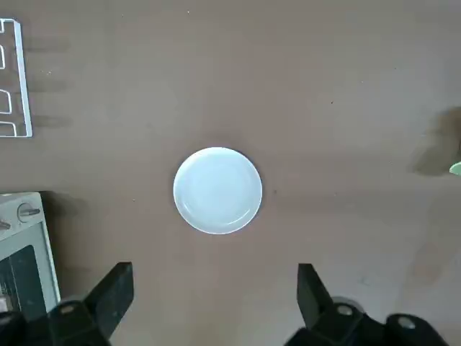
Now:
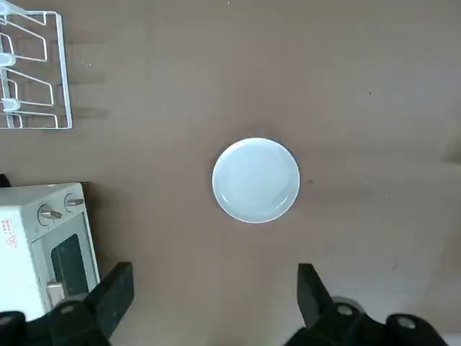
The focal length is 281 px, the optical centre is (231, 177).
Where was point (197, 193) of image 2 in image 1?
[160, 203]
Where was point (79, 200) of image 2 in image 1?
[34, 210]
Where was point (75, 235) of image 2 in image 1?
[30, 246]
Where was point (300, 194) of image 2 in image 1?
[264, 204]
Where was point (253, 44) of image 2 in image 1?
[214, 54]
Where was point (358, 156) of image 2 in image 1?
[321, 166]
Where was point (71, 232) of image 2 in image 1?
[25, 243]
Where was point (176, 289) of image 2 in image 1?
[140, 302]
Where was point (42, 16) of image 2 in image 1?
[0, 23]
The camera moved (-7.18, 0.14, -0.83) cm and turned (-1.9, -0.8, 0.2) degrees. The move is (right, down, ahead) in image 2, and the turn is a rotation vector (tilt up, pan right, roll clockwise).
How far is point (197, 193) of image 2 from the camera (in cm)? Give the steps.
Match in image 1: (160, 203)
Lens distortion: small
Without the rotation = (160, 203) rotated by (1.9, 0.8, -0.2) degrees = (164, 194)
Disparity in x = 164 - 197 = -33 px
Pixels from centre = 164 - 231 = -67 px
Depth = (focal length * move right - pixels from centre * move ahead) / disparity = (281 * (-7.18) - (-67) * (-0.83)) / (-33) = (-2017.58 - 55.61) / (-33) = -2073.19 / (-33) = 62.8 cm
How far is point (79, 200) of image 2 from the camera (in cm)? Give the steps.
Match in image 1: (34, 210)
Lens distortion: small
Without the rotation = (34, 210) rotated by (1.9, 0.8, -0.2) degrees = (41, 201)
Disparity in x = 41 - 79 = -38 px
Pixels from centre = 41 - 231 = -190 px
Depth = (focal length * move right - pixels from centre * move ahead) / disparity = (281 * (-7.18) - (-190) * (-0.83)) / (-38) = (-2017.58 - 157.7) / (-38) = -2175.28 / (-38) = 57.2 cm
